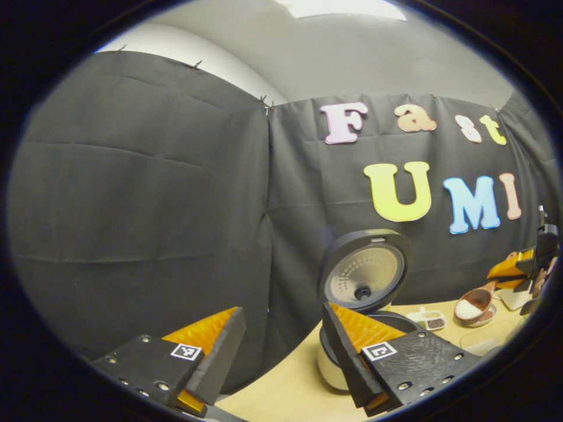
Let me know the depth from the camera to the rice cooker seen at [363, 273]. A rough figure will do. 41 cm
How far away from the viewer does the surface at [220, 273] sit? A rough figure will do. 72 cm
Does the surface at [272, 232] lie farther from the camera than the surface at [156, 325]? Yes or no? Yes
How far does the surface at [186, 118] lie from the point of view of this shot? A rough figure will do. 67 cm
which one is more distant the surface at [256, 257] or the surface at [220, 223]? The surface at [256, 257]
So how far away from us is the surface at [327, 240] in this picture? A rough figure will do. 89 cm
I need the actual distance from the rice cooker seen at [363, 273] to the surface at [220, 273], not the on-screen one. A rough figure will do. 57 cm
